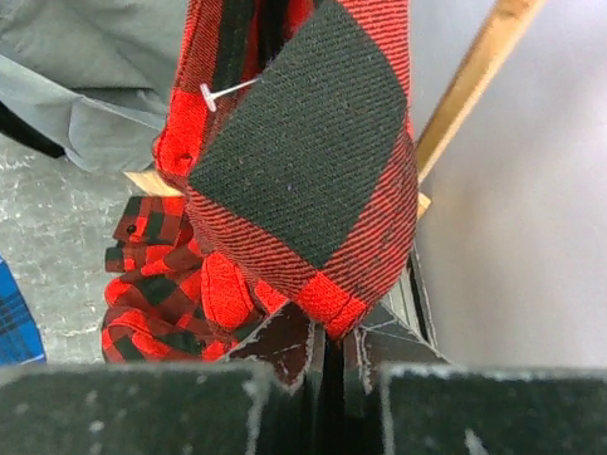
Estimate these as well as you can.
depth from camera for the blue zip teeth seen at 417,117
No blue zip teeth in view.

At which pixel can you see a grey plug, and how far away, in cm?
Not in frame.

